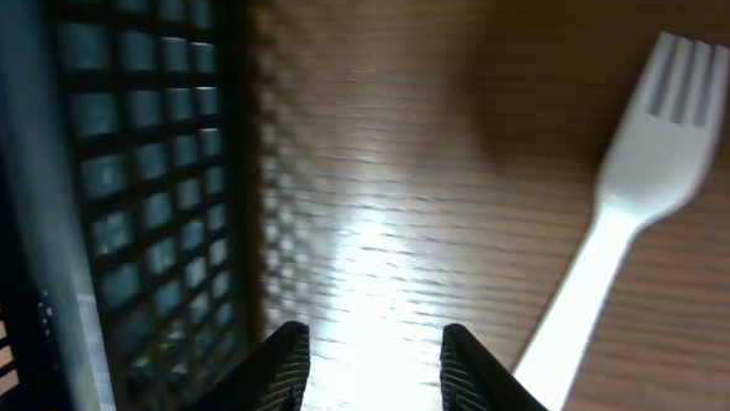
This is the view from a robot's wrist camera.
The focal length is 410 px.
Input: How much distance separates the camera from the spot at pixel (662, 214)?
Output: 12.9 centimetres.
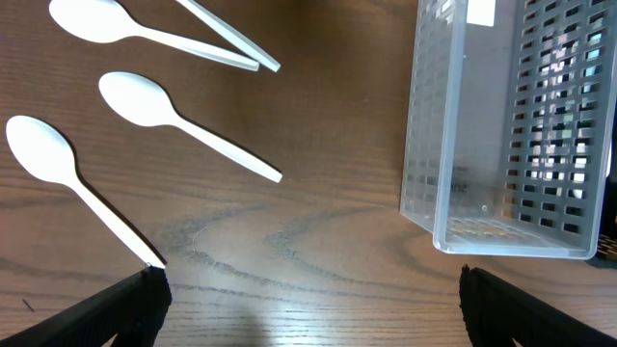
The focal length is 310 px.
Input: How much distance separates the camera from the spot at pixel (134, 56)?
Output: 25.7 centimetres.
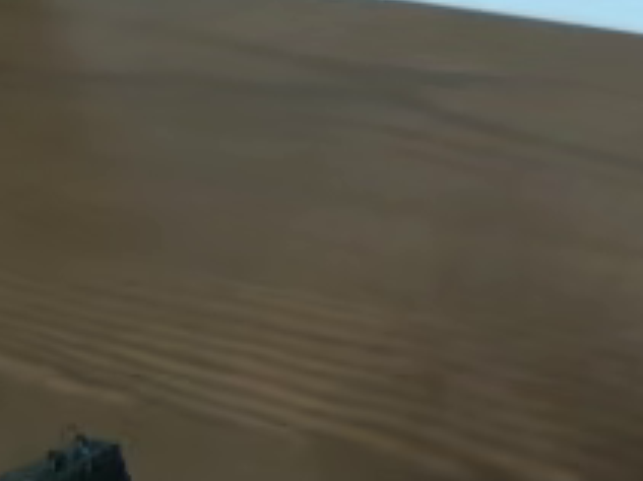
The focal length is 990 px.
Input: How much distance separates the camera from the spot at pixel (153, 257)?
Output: 55.8 centimetres.
